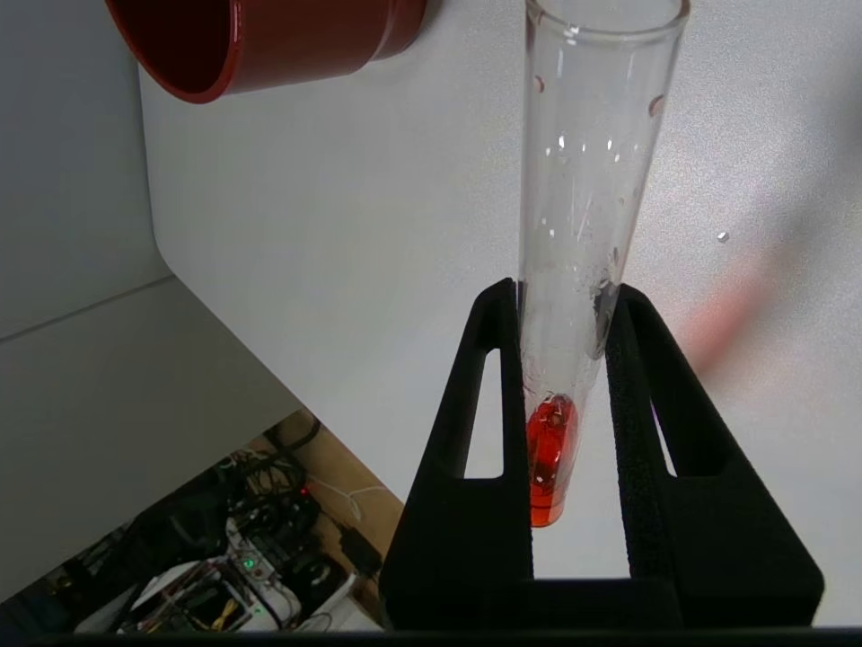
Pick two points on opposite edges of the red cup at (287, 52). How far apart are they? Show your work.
Actual size: about 9.7 cm
Endpoints: (132, 52), (399, 52)
Size in pixels = 399 - 132 = 267 px
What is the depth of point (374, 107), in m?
0.281
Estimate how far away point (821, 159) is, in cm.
17.7
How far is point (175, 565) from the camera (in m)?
2.255
